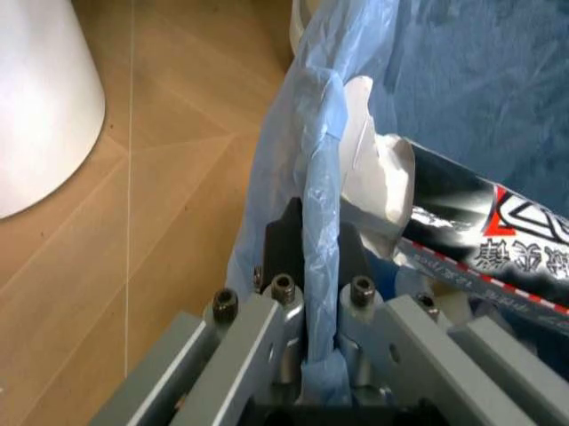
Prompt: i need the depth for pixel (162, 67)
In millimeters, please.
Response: approximately 648 millimeters

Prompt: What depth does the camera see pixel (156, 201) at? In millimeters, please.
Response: approximately 509 millimeters

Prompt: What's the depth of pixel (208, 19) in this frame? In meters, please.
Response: approximately 0.735 meters

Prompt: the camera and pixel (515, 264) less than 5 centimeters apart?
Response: no

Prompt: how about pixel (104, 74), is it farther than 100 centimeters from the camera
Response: no

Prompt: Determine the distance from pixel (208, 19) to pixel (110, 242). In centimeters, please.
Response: approximately 49.6 centimeters

